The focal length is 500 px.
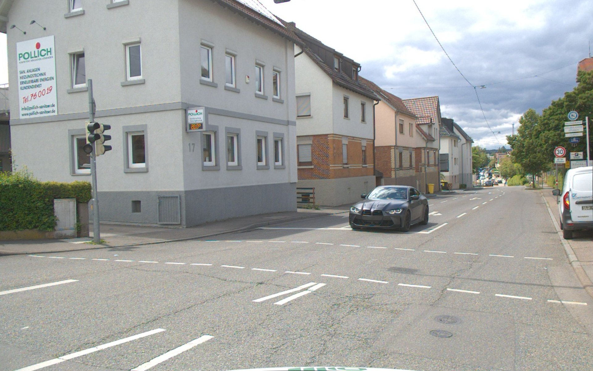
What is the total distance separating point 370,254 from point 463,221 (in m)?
9.83

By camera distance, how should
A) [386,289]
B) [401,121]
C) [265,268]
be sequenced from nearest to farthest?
[386,289] < [265,268] < [401,121]

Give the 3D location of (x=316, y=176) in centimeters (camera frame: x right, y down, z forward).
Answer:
(98, -36, 3167)

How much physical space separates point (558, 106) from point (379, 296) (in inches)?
1750

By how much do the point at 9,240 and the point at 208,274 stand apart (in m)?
8.29

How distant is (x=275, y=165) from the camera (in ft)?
78.2

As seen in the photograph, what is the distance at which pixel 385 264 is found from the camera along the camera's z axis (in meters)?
9.33

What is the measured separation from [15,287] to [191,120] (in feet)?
35.5

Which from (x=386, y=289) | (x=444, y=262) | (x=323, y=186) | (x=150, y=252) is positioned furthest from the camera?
(x=323, y=186)

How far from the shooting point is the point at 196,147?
60.5ft

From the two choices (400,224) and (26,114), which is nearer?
(400,224)

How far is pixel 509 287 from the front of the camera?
24.6 ft

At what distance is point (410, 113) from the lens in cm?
5204

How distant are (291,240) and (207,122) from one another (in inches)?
236

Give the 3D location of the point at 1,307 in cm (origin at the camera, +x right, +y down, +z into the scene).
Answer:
(-377, 149, 626)

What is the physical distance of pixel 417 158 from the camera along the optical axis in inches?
2253

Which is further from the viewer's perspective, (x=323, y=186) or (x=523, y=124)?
(x=523, y=124)

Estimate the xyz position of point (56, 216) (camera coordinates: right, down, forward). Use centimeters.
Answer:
(-699, 92, 1424)

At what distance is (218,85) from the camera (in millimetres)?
19621

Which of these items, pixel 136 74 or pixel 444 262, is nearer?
pixel 444 262

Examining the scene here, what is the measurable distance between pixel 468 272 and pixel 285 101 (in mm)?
17649

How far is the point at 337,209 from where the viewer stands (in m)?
28.7

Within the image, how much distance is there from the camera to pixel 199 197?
18.3 metres
